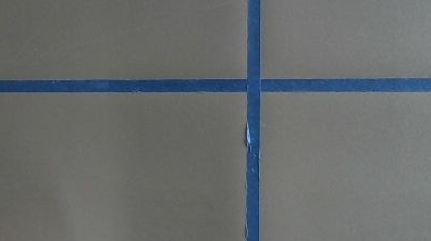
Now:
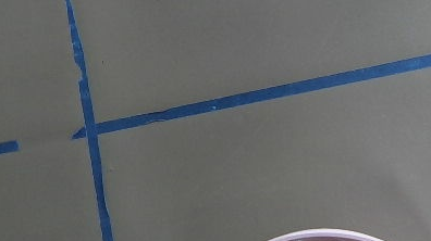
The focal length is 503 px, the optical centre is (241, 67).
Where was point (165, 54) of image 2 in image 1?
out of view
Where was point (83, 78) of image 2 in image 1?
out of view
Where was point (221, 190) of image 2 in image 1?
out of view
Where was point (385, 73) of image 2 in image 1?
[73, 89]
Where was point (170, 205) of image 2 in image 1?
out of view
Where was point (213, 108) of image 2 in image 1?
out of view
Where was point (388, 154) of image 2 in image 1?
[56, 170]
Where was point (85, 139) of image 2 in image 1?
out of view
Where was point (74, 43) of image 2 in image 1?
out of view
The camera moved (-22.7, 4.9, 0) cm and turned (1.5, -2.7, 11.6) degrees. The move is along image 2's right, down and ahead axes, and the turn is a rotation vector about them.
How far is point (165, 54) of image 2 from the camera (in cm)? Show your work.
Same point in image 1: out of view, so can't triangulate
Depth by eye ≈ 44.3 cm
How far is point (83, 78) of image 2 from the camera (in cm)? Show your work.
Same point in image 1: out of view, so can't triangulate
Depth by eye ≈ 45.5 cm
